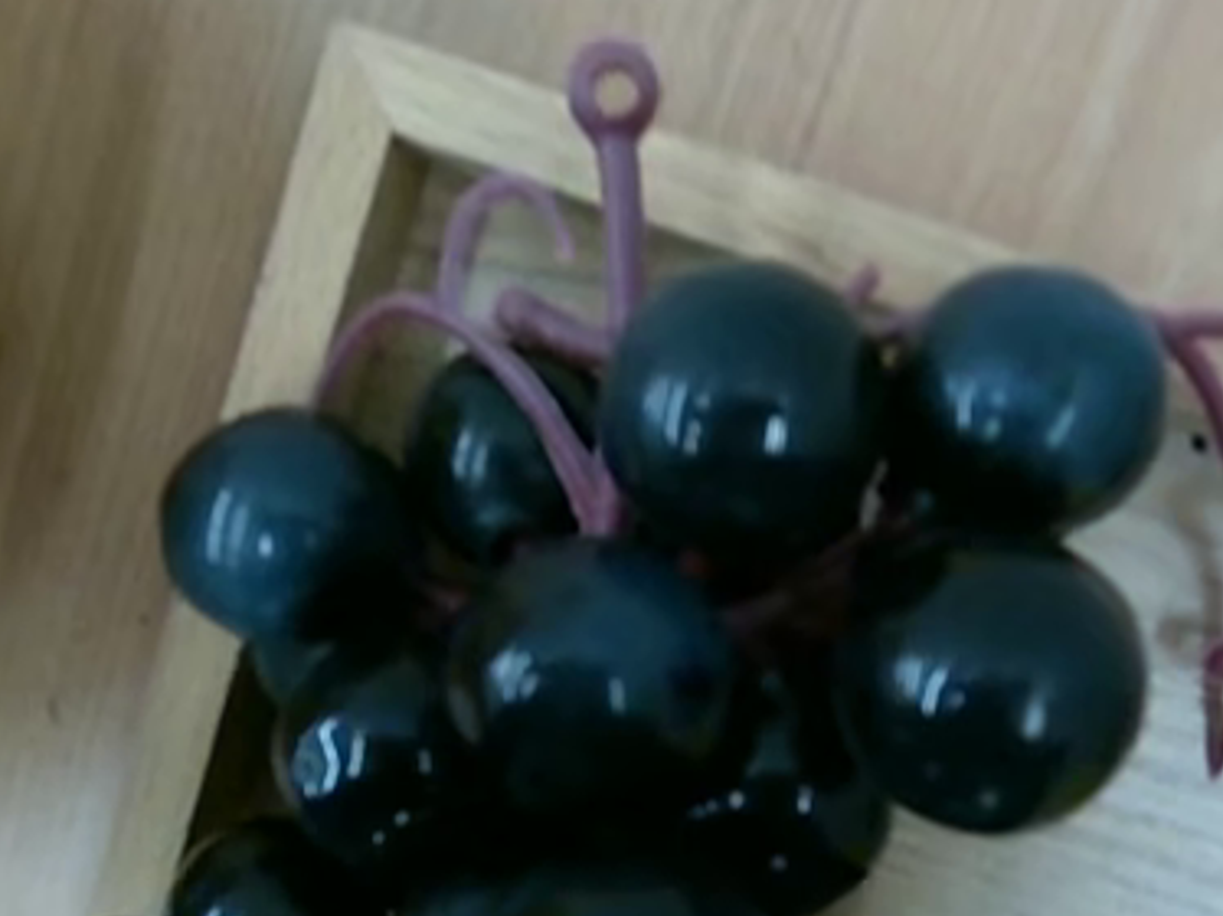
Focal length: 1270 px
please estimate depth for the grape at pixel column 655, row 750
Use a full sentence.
Along the camera's viewing axis, the grape at pixel column 655, row 750 is 86 mm out.
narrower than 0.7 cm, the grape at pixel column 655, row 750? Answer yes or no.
No
